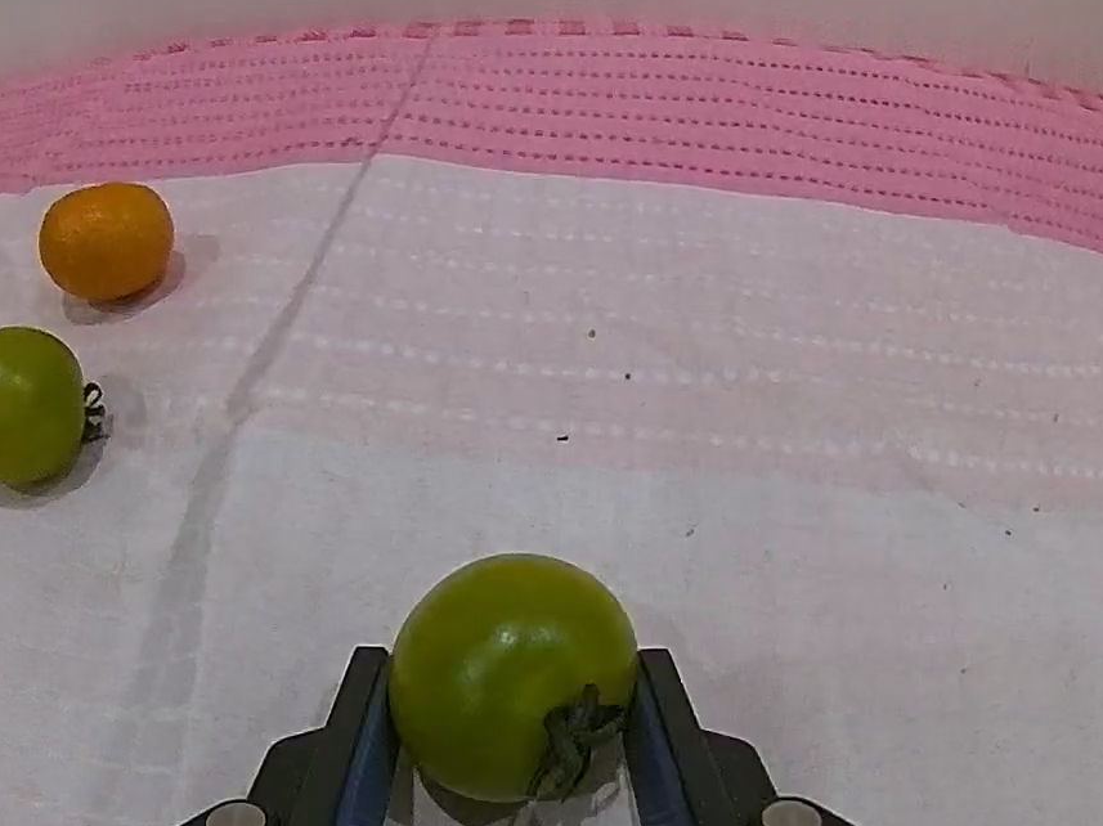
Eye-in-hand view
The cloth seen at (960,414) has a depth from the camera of 176 millimeters.
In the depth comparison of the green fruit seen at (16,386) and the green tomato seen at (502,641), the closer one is the green tomato.
